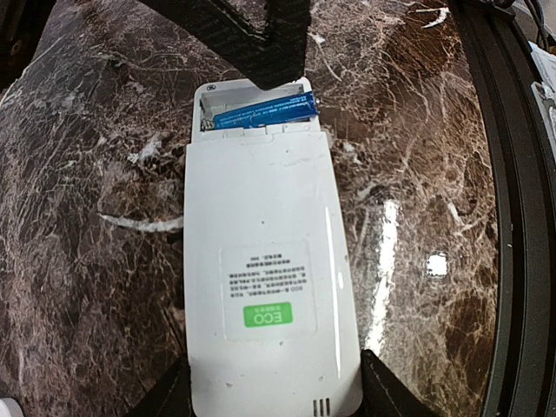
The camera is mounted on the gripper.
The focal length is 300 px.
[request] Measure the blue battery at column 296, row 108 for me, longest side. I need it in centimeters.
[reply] 4.1 centimeters.
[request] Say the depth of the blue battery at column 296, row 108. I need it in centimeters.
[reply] 11.1 centimeters.
